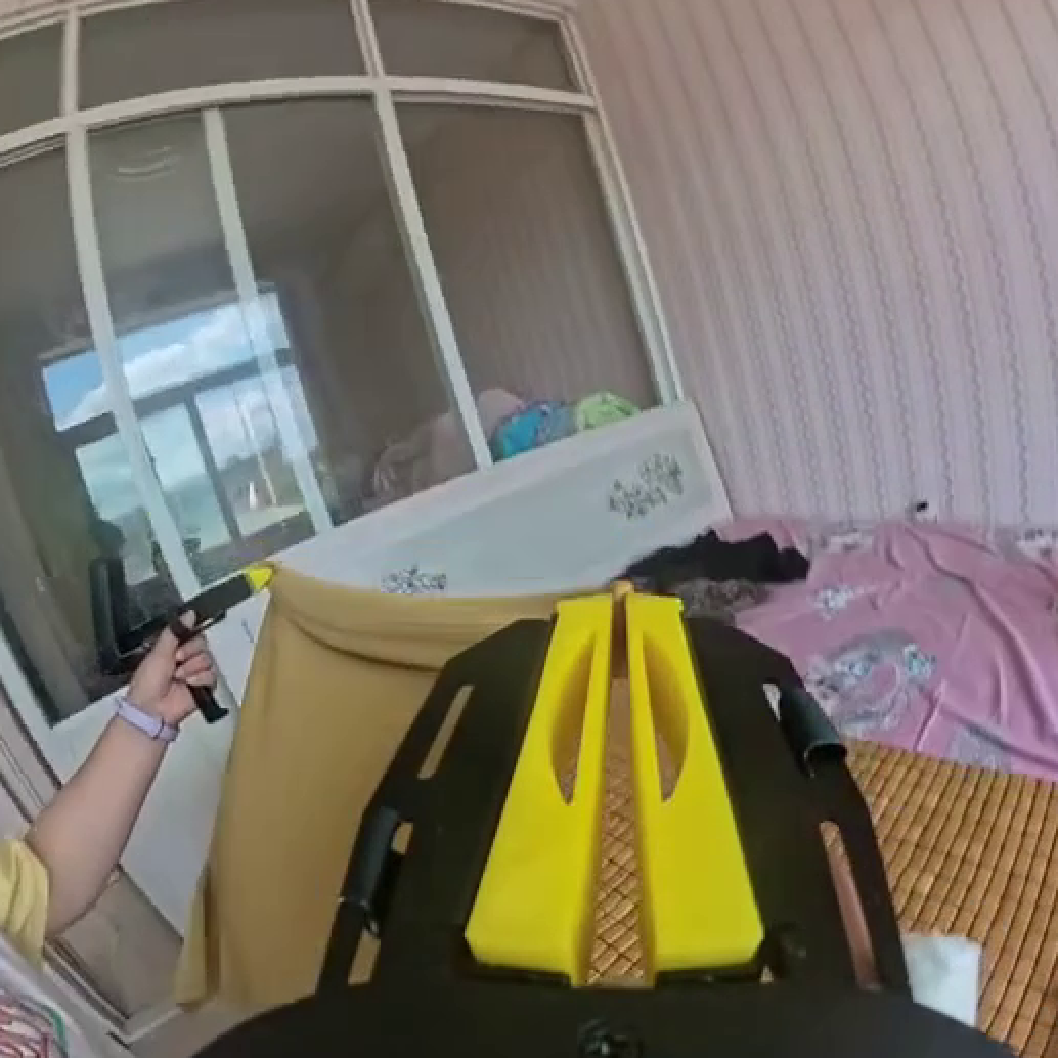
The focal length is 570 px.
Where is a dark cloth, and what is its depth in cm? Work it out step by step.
Pixel: (709, 559)
Opposite edges: (632, 564), (800, 553)
Apparent size = √((800 - 632)² + (564 - 553)²) = 168 px
Actual size ≈ 59.6 cm
Depth = focal length × actual size / apparent size = 570 × 59.6 / 168 = 202.2 cm
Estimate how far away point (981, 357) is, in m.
1.561
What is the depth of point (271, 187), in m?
1.316
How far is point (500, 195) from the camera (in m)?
1.863
